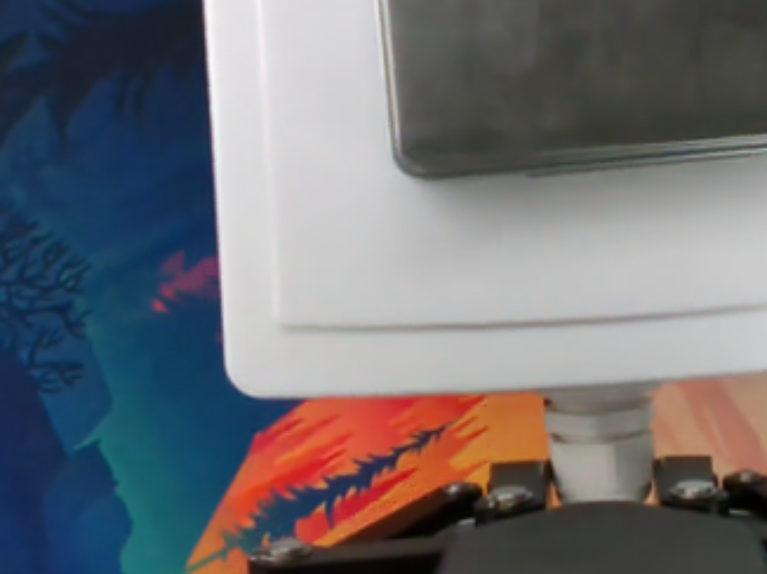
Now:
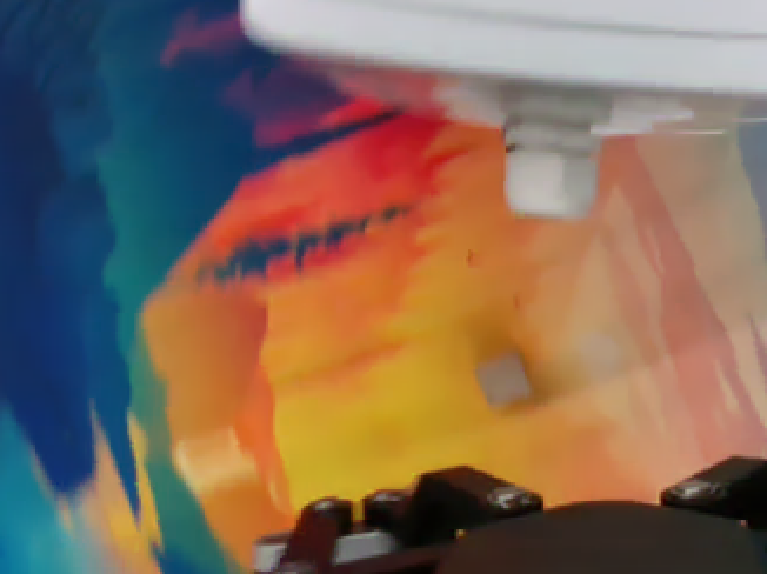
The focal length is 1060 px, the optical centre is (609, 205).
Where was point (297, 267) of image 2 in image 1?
[329, 514]
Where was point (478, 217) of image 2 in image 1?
[518, 429]
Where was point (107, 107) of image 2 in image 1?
[100, 374]
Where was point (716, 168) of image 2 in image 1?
hidden
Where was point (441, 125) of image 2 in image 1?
hidden
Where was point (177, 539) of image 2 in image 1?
out of view
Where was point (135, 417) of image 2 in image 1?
out of view
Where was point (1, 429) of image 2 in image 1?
out of view
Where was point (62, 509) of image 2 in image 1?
out of view
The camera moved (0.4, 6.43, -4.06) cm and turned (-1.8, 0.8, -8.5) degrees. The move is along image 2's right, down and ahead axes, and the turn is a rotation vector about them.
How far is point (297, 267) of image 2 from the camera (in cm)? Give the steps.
Same point in image 1: (329, 514)
Lens distortion: small
Without the rotation = (329, 514) rotated by (1.8, -0.8, 8.5) degrees = (275, 434)
Disparity in y = 434 - 267 = 167 px
Pixels from centre = 434 - 205 = 229 px
Depth = (focal length × move down - pixels from centre × move ahead) / disparity = (1060 × 6.43 - 229 × (-4.06)) / 167 = (6815.8 - (-929.74)) / 167 = 7745.54 / 167 = 46.4 cm
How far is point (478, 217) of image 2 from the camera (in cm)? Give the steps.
Same point in image 1: (518, 429)
Lens distortion: small
Without the rotation = (518, 429) rotated by (1.8, -0.8, 8.5) degrees = (474, 378)
Disparity in y = 378 - 217 = 161 px
Pixels from centre = 378 - 205 = 173 px
Depth = (focal length × move down - pixels from centre × move ahead) / disparity = (1060 × 6.43 - 173 × (-4.06)) / 161 = (6815.8 - (-702.38)) / 161 = 7518.18 / 161 = 46.7 cm
